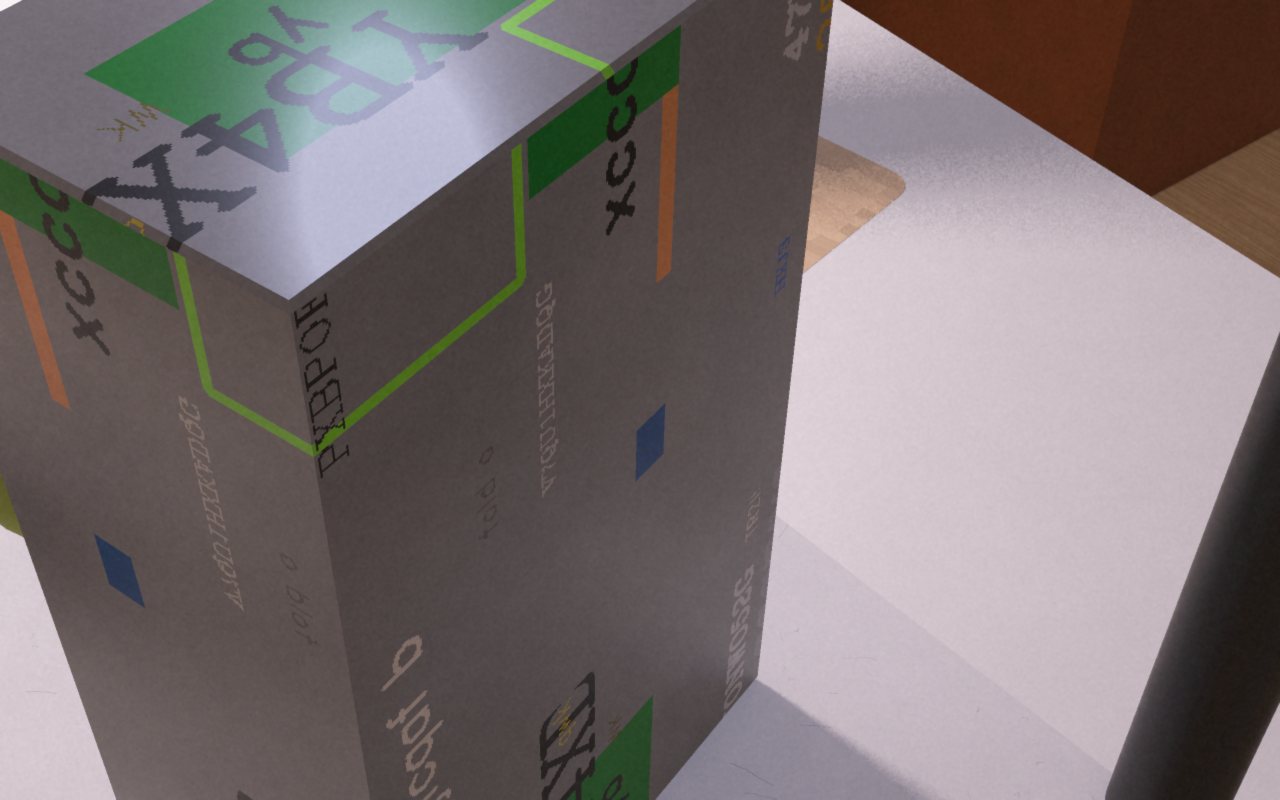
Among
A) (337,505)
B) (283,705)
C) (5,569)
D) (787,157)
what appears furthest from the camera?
(5,569)

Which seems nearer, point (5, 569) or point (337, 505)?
point (337, 505)

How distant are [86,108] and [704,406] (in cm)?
10.1

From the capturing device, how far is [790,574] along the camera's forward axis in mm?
340

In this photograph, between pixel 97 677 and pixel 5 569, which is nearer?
pixel 97 677

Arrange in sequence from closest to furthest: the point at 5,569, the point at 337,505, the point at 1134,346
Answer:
the point at 337,505 < the point at 5,569 < the point at 1134,346

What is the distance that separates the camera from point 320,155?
168 millimetres

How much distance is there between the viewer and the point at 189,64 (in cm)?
17.9

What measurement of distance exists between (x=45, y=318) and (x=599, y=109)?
0.212 ft

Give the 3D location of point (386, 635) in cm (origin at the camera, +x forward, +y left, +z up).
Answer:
(19.2, 2.9, -2.7)

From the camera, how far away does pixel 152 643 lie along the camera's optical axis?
0.723ft

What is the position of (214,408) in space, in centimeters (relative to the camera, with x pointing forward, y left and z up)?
(17.1, 4.3, -0.1)

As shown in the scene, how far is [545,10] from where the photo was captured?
0.619 feet

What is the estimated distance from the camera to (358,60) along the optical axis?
0.593ft

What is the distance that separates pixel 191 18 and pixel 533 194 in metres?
0.044

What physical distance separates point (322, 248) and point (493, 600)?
68 mm

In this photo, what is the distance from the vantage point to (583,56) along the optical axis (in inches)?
7.17

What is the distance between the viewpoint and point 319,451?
0.541ft

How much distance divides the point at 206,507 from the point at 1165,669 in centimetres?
16.1

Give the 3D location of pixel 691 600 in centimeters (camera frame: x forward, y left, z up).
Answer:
(27.2, -0.8, -3.3)

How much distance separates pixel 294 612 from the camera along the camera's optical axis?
0.188m

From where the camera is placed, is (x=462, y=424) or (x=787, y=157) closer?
(x=462, y=424)

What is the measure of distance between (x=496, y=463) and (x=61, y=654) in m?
0.163
